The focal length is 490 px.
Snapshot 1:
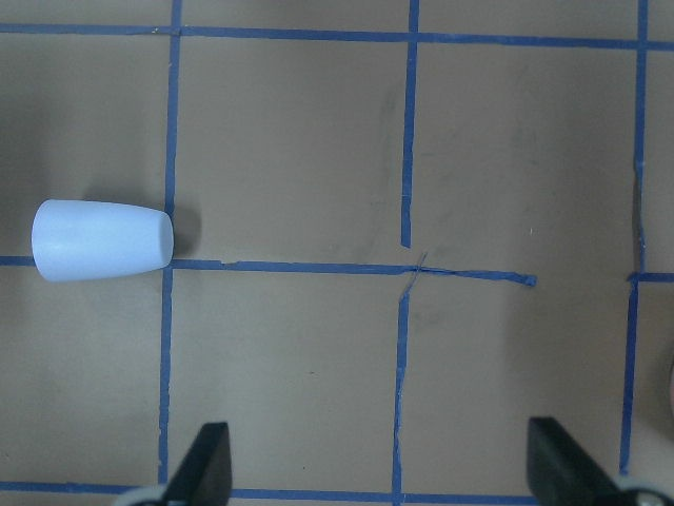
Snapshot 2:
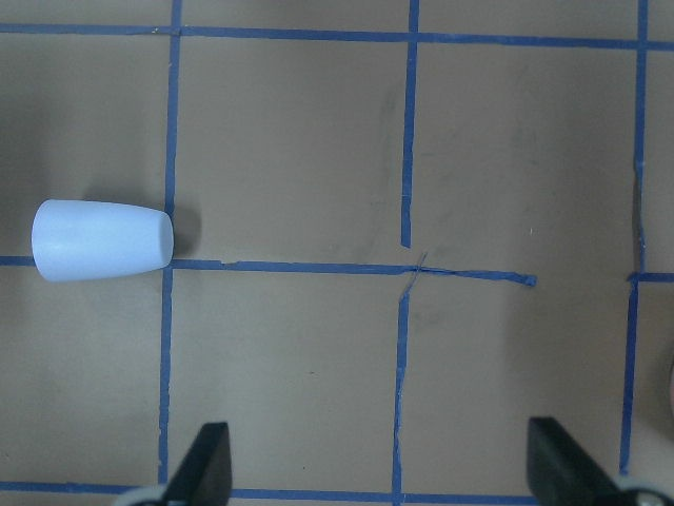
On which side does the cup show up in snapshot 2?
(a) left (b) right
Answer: (a)
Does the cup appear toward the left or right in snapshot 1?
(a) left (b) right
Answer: (a)
